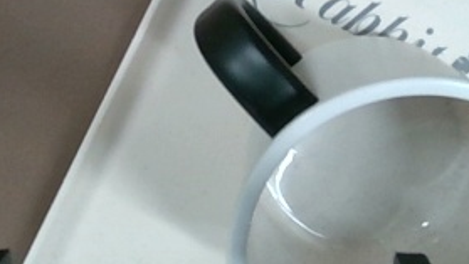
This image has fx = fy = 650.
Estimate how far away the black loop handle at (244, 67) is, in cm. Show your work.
Physical span ≈ 1.7 cm
Opposite edges: (223, 86), (272, 45)
Span in pixels = √((272 - 223)² + (86 - 45)²) = 64 px
Distance from the camera = focal length · physical span / span in pixels = 650 · 1.7 / 64 = 17.3 cm
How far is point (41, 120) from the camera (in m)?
0.245
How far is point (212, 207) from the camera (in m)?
0.246
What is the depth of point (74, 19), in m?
0.238
